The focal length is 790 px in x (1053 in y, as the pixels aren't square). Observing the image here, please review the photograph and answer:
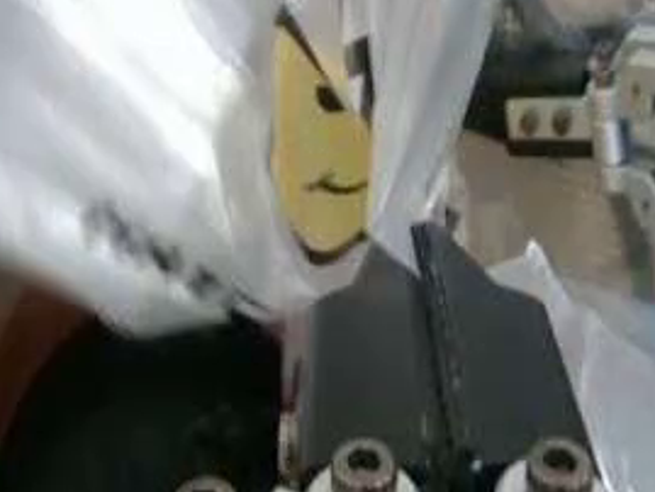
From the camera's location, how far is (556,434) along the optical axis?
0.098 meters

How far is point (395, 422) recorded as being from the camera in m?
0.101

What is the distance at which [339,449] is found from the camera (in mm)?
98

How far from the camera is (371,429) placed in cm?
10.0

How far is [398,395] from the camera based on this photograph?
10.5cm

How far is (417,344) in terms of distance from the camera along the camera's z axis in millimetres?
113

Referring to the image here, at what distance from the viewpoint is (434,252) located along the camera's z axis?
131 millimetres

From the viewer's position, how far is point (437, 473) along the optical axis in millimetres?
96
